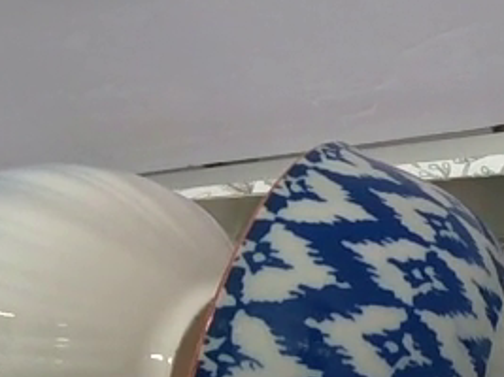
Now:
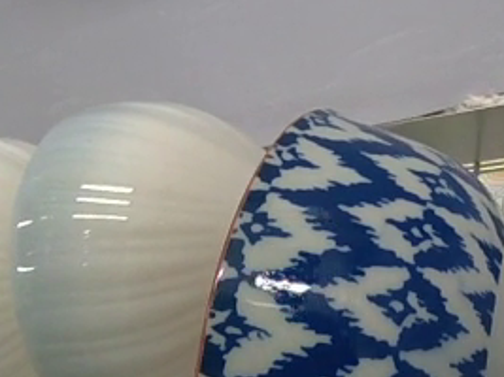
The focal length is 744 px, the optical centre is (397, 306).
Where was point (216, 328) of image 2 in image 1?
moved
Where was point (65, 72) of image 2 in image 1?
[94, 57]
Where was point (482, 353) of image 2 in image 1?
moved
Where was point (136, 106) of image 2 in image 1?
[26, 181]
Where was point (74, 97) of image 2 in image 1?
[107, 84]
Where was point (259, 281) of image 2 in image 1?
moved
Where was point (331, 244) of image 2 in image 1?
moved
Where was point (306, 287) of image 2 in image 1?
moved
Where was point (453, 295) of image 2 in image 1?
moved
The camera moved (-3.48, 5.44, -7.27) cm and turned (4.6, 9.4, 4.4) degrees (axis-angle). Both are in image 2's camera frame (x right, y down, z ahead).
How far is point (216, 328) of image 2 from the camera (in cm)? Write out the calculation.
Match in image 1: it moved, so can't triangulate
Depth by eye ~ 11.7 cm
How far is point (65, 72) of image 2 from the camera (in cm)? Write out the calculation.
Match in image 1: (94, 57)
Lens distortion: small
With the camera's turn undone = (94, 57) rotated by (-4.6, -9.4, -4.4) degrees = (-68, 133)
Shift in x = -68 - 65 = -133 px
Pixels from centre = -68 - 397 = -465 px
Depth = (focal length * move right - pixels from centre * move ahead) / shift = (744 * (-3.48) - (-465) * (-7.27)) / (-133) = (-2589.12 - 3380.55) / (-133) = -5969.67 / (-133) = 44.9 cm
